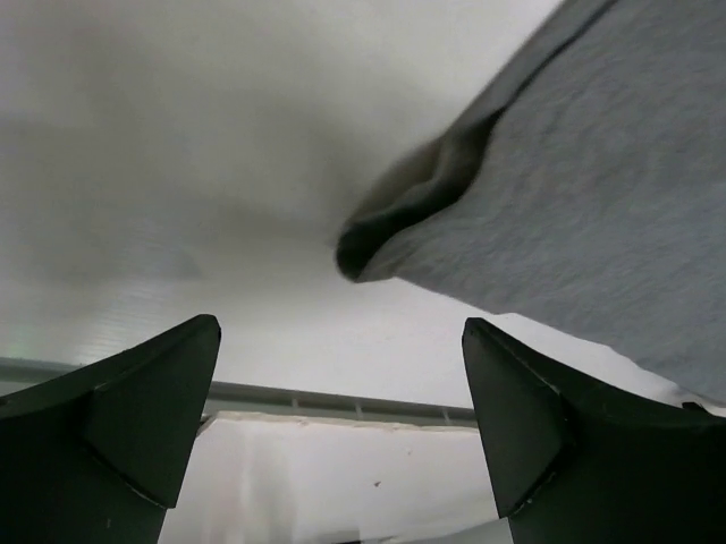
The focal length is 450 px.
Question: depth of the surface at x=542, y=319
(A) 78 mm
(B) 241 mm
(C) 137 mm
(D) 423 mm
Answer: B

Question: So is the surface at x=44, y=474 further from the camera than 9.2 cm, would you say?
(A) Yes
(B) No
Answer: B

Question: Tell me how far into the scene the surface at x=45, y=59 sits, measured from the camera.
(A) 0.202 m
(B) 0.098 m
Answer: B

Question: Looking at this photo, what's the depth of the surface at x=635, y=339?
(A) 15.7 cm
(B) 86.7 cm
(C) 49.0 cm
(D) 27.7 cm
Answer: D

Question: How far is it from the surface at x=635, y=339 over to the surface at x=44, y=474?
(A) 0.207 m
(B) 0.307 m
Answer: B

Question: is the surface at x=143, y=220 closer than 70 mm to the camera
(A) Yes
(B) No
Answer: B

